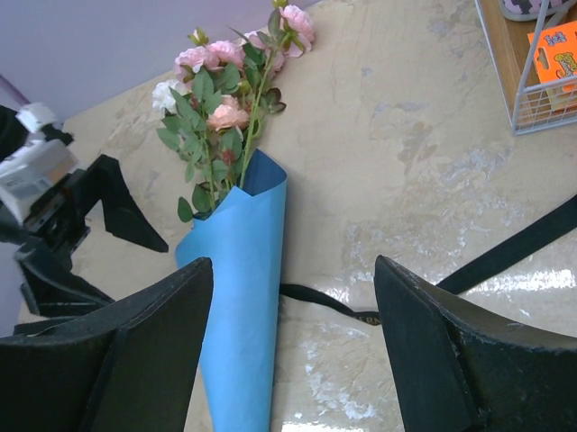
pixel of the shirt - shirt not visible
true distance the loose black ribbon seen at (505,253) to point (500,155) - 11.3 cm
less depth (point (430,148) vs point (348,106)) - point (430,148)
